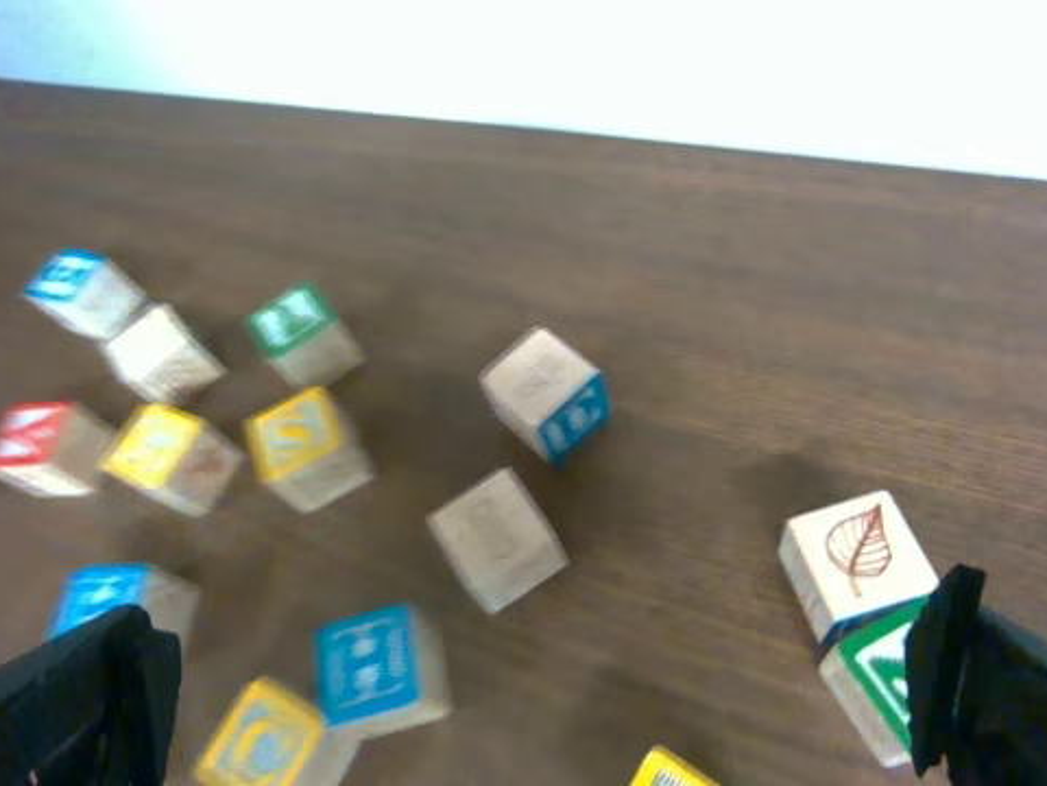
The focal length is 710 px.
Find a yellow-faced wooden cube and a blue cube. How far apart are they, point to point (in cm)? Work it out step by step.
Yellow-faced wooden cube: at (306, 450), depth: about 25.3 cm
Blue cube: at (384, 688), depth: about 20.2 cm
Gap across the image: about 7.4 cm
Depth gap = 25.3 - 20.2 = 5.1 cm
Straight-line distance = sqrt(gap across the image^2 + depth gap^2) = sqrt(7.4^2 + 5.1^2) = 9.0 cm
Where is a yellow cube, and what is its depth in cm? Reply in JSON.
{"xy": [273, 745], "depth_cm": 19.9}
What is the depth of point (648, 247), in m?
0.303
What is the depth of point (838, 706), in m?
0.199
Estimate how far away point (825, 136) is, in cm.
31.9
